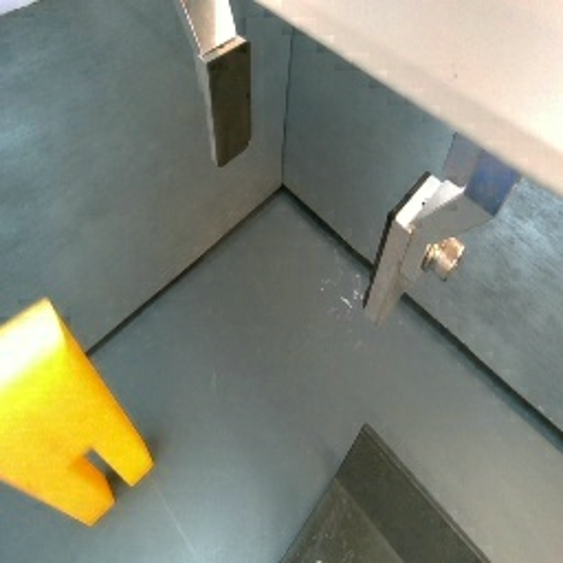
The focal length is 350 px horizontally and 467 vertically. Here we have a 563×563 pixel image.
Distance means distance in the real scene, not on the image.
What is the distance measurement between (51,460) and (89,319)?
0.465 ft

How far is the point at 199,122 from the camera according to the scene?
0.354m

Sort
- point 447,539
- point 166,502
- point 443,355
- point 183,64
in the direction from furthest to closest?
1. point 183,64
2. point 443,355
3. point 166,502
4. point 447,539

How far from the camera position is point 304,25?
0.261 feet

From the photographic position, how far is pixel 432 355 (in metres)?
0.316

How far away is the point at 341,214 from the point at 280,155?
96 mm

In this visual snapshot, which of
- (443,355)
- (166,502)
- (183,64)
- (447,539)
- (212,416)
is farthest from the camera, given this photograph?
(183,64)

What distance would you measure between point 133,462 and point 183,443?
43mm

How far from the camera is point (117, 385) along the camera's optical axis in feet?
0.986

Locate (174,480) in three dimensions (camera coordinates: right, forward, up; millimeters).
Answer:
(-77, 265, -114)

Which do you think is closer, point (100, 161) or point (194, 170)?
point (100, 161)

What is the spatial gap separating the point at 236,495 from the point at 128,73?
293 mm

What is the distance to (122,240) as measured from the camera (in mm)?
323

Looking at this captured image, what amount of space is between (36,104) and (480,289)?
15.64 inches

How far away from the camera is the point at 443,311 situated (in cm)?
32.0

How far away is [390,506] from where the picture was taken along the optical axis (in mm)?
238

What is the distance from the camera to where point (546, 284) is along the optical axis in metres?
0.279

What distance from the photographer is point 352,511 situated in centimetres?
24.9

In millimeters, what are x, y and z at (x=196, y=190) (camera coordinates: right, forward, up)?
(-81, 359, 73)

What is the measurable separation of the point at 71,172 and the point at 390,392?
312 mm

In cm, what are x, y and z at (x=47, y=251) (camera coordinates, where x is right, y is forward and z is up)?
(-19.4, 29.0, 2.1)

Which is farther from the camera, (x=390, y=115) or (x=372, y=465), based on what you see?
(x=390, y=115)

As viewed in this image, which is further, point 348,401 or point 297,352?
point 297,352
